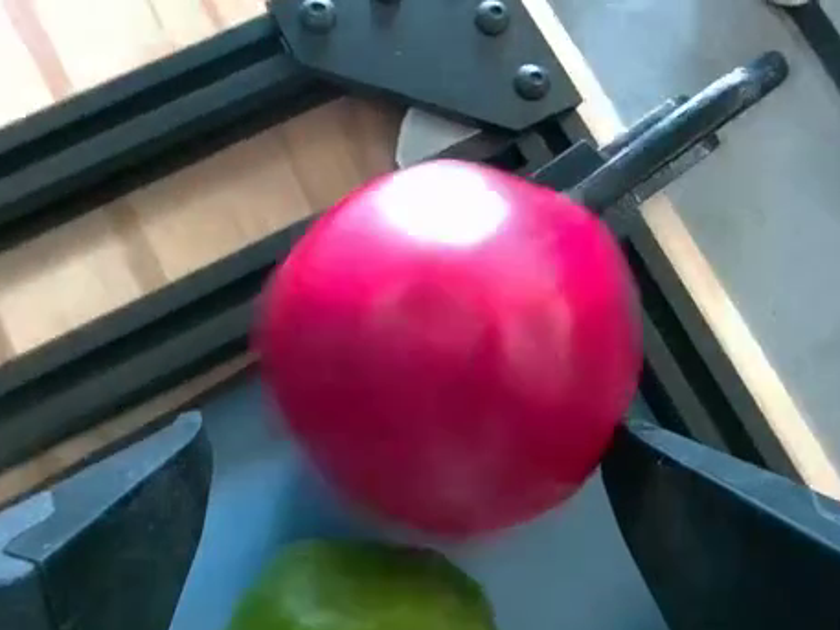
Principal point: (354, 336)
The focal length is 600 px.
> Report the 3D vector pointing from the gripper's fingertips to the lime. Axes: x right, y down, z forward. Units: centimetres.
-0.9, 2.6, -0.7
